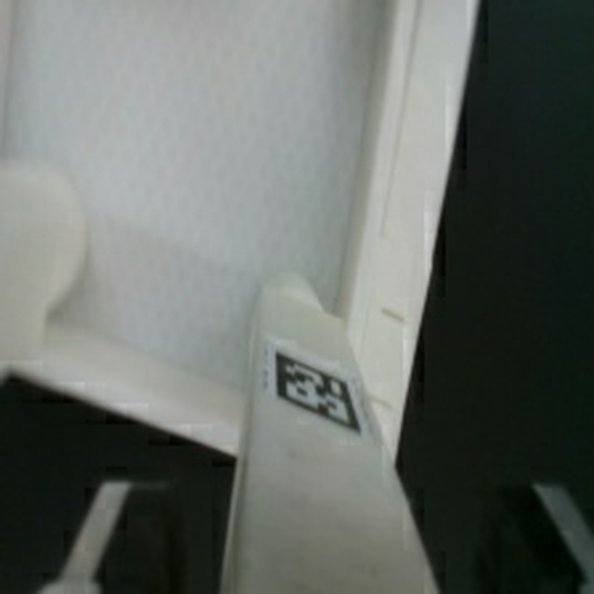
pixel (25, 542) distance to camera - 18.5 centimetres
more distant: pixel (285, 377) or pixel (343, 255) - Pixel (343, 255)
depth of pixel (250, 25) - 17.1 centimetres
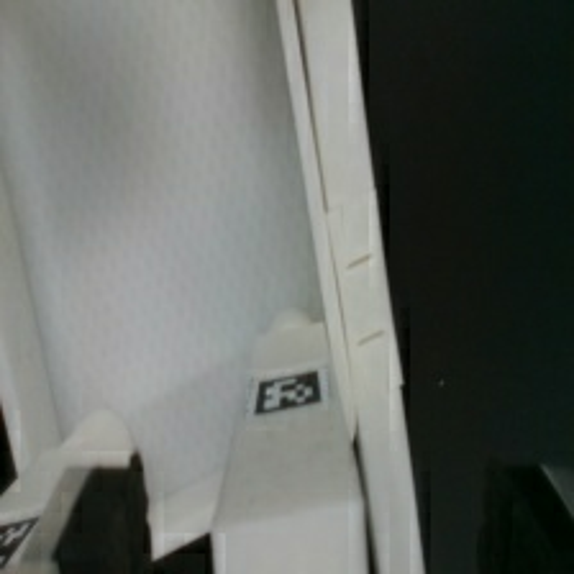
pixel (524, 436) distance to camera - 21.1 centimetres
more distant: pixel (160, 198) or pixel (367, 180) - Pixel (160, 198)
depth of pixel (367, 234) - 17.5 centimetres
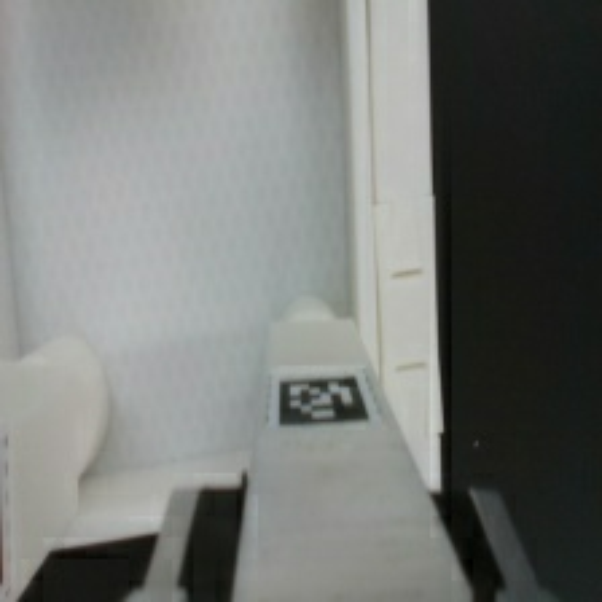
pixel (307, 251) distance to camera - 17.9 centimetres
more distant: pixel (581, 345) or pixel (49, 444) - Pixel (581, 345)
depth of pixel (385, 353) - 15.8 centimetres
